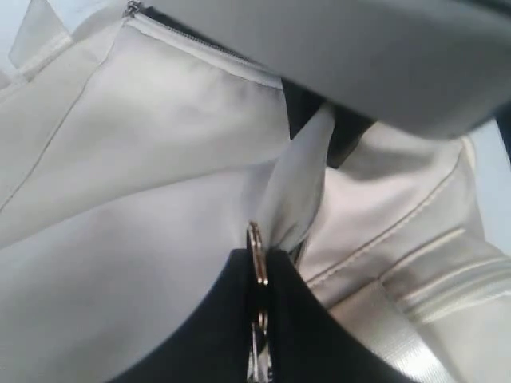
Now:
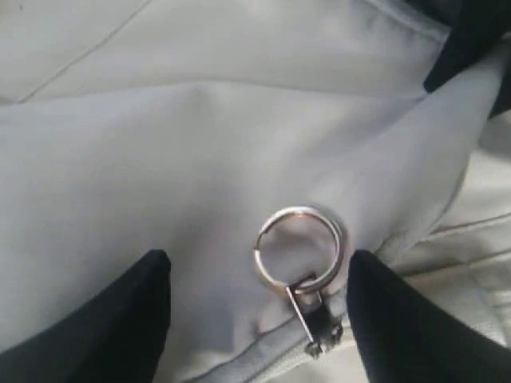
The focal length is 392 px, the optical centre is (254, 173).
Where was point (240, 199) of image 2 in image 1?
[178, 279]
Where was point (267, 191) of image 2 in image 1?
[198, 265]
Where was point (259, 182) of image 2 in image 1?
[191, 259]
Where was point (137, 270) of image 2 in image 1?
on the gripper
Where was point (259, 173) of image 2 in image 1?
[188, 251]
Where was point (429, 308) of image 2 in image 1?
on the gripper
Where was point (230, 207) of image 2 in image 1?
[171, 289]
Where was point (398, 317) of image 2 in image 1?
on the gripper
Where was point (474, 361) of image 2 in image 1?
on the gripper
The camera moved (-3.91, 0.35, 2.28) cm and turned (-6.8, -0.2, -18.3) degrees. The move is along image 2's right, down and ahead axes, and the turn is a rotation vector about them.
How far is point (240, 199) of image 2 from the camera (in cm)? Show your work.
Same point in image 1: (178, 279)
Lens distortion: small
With the camera's turn undone = (178, 279) rotated by (6.8, 0.2, 18.3) degrees = (159, 203)
Parallax in x = 159 − 240 = -81 px
Pixels from centre = 159 − 254 = -95 px
Depth = (focal length × move right − pixels from centre × move ahead) / parallax = (392 × (-3.91) − (-95) × 2.28) / (-81) = (-1532.72 − (-216.6)) / (-81) = -1316.12 / (-81) = 16.2 cm
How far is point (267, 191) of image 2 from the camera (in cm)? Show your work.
Same point in image 1: (198, 265)
Lens distortion: small
With the camera's turn undone = (198, 265) rotated by (6.8, 0.2, 18.3) degrees = (182, 196)
Parallax in x = 182 − 267 = -85 px
Pixels from centre = 182 − 254 = -72 px
Depth = (focal length × move right − pixels from centre × move ahead) / parallax = (392 × (-3.91) − (-72) × 2.28) / (-85) = (-1532.72 − (-164.16)) / (-85) = -1368.56 / (-85) = 16.1 cm
